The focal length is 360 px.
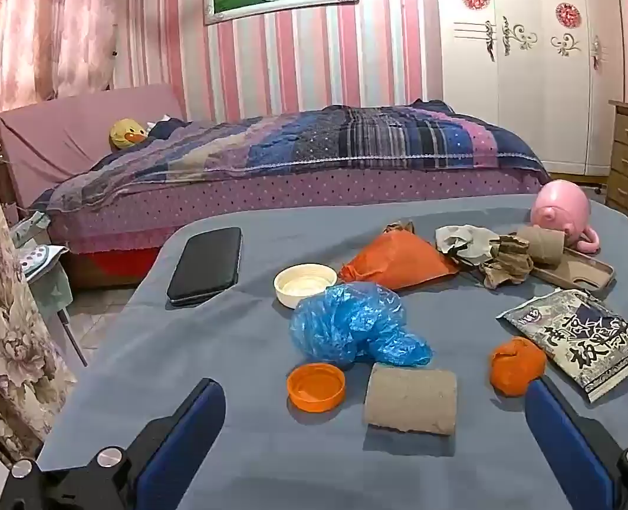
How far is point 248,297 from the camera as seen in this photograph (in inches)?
13.87

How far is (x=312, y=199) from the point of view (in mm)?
1203

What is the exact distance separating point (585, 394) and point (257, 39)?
10.716ft

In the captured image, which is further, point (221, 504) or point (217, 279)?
point (217, 279)

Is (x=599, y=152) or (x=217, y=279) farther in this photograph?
(x=599, y=152)

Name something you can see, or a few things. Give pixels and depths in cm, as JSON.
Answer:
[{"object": "black phone", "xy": [206, 266], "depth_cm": 41.4}, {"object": "cardboard tube", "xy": [411, 401], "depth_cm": 19.4}, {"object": "orange cap", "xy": [315, 387], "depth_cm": 24.0}, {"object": "white lid", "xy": [305, 285], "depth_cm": 35.5}, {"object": "orange bag", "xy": [397, 262], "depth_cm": 34.1}, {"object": "crumpled blue plastic bag", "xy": [355, 325], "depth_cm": 24.2}]

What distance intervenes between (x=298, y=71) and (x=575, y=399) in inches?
122.82

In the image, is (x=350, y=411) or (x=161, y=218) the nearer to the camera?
(x=350, y=411)

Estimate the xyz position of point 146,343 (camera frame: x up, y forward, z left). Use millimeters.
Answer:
(-77, 305, 157)

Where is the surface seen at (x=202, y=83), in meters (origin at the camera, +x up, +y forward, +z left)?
(1.527, 2.916, 1.043)

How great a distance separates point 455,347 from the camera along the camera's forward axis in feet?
0.848

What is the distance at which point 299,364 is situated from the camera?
0.881 feet

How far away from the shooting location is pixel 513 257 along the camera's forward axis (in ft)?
1.040

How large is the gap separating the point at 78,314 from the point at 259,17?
103.57 inches

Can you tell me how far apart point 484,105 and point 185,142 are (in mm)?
1951

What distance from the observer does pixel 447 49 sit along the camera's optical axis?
2.061 metres

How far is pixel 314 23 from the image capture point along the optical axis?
2.606m

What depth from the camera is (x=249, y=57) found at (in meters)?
2.785
